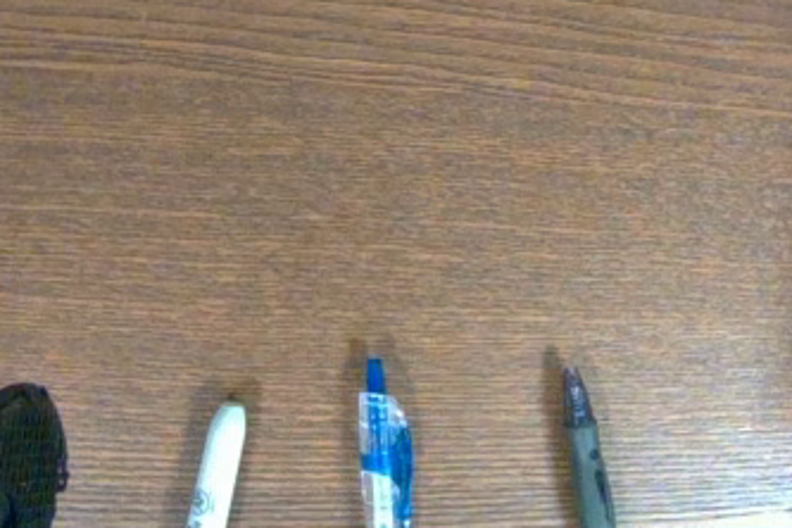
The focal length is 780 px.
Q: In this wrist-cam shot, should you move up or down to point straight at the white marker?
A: down
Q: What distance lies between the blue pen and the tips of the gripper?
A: 0.15 m
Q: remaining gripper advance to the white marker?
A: 0.10 m
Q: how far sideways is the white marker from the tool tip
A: 0.07 m to the left
